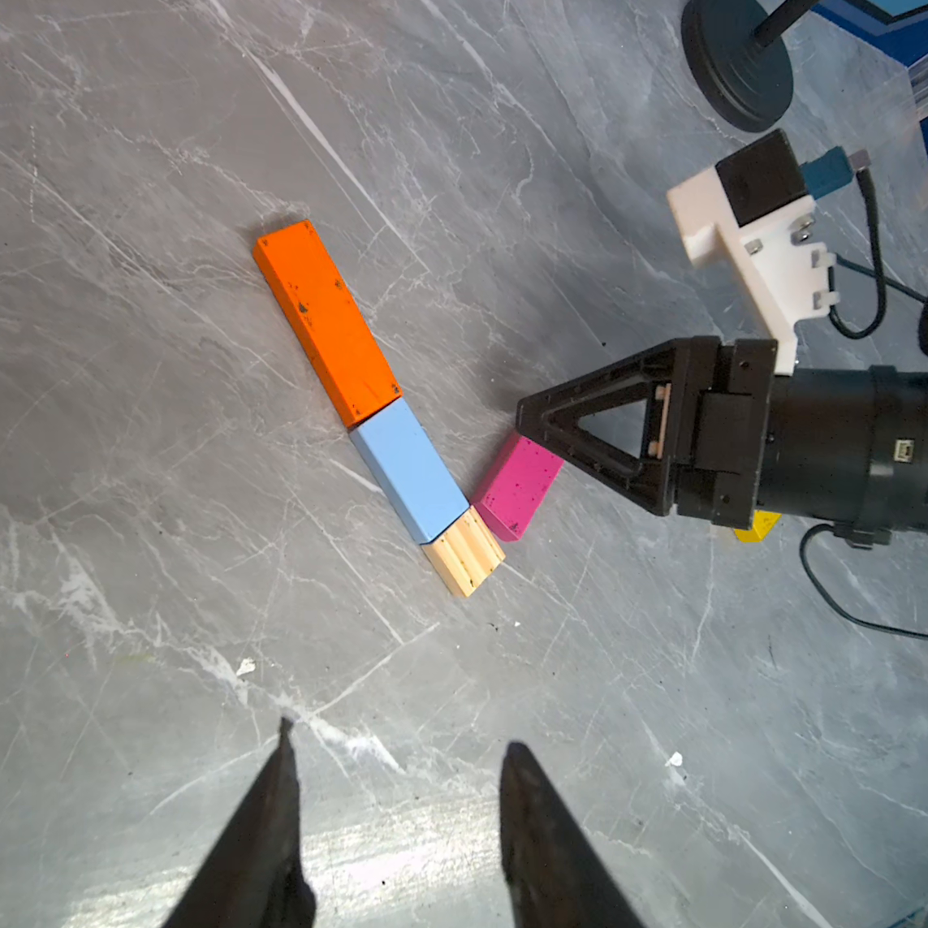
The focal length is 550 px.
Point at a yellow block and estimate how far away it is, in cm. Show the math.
Pixel: (461, 553)
Edge pixels: (440, 575), (491, 533)
Size in the image = sqrt((491 - 440)^2 + (575 - 533)^2) = 66 px
Actual size ≈ 3.2 cm
Distance = focal length * actual size / size in the image = 550 * 3.2 / 66 = 26.7 cm
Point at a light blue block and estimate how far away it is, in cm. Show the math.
Pixel: (391, 442)
Edge pixels: (374, 414), (446, 529)
Size in the image = sqrt((446 - 374)^2 + (529 - 414)^2) = 136 px
Actual size ≈ 6.0 cm
Distance = focal length * actual size / size in the image = 550 * 6.0 / 136 = 24.3 cm
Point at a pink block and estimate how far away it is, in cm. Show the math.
Pixel: (521, 476)
Edge pixels: (487, 473), (540, 503)
Size in the image = sqrt((540 - 487)^2 + (503 - 473)^2) = 61 px
Actual size ≈ 3.3 cm
Distance = focal length * actual size / size in the image = 550 * 3.3 / 61 = 29.8 cm
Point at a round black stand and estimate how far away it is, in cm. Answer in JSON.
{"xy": [732, 42], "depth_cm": 43.4}
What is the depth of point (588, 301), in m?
0.341
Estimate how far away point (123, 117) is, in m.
0.244
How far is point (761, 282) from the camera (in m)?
0.226
